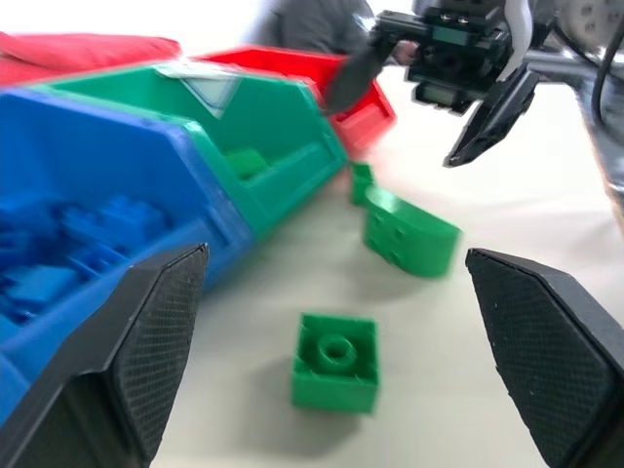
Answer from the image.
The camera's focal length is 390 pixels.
Input: Quick one: depth of the curved green wedge? (Unit: centimetres) Format: JSON
Output: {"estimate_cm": 20.9}
Input: Give the true size of the curved green wedge along its longest axis. (Unit: centimetres) Format: JSON
Output: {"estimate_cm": 5.5}
Input: I'm about to grab the curved green wedge. How wide is it? (Unit: centimetres) Format: JSON
Output: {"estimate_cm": 3.5}
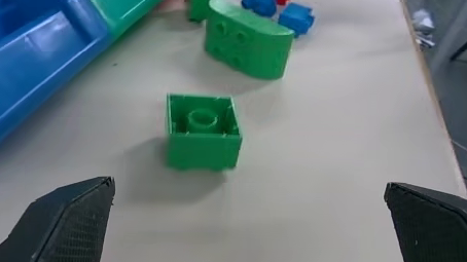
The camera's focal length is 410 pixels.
Input: Quick one: depth of the green wedge? (Unit: centimetres) Format: JSON
Output: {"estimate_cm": 24.4}
Input: Give the true size of the green wedge along its longest axis. (Unit: centimetres) Format: JSON
Output: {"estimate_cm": 5.7}
Input: I'm about to grab the green wedge. How wide is it? (Unit: centimetres) Format: JSON
Output: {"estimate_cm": 3.5}
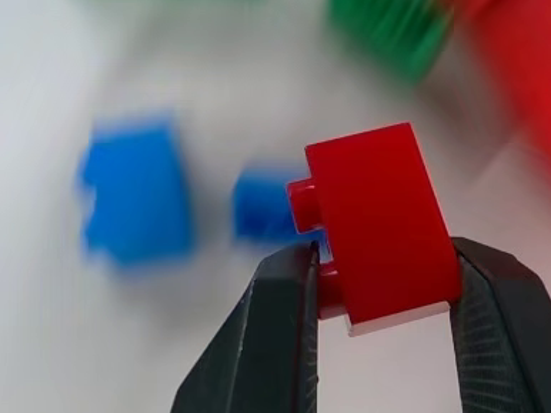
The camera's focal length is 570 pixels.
Input: Quick one: depth of the red block? (Unit: centimetres) Format: JSON
Output: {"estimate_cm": 9.1}
Input: Give the true size of the red block along its longest axis. (Unit: centimetres) Format: JSON
Output: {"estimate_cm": 3.2}
Input: I'm about to grab the red block. How wide is it? (Unit: centimetres) Format: JSON
Output: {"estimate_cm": 2.0}
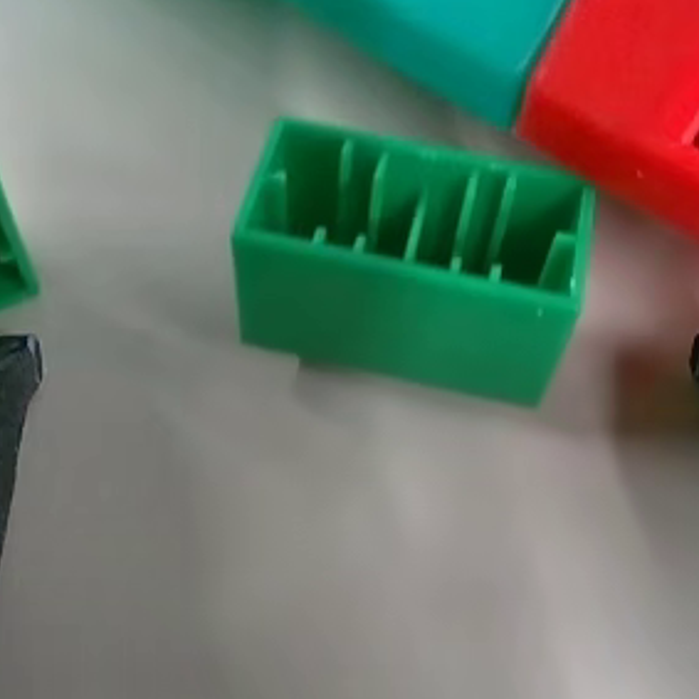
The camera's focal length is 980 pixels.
Input: Quick one: depth of the small brick? (Unit: centimetres) Format: JSON
Output: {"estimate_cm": 9.2}
Input: I'm about to grab the small brick. How wide is it? (Unit: centimetres) Format: JSON
Output: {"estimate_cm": 3.1}
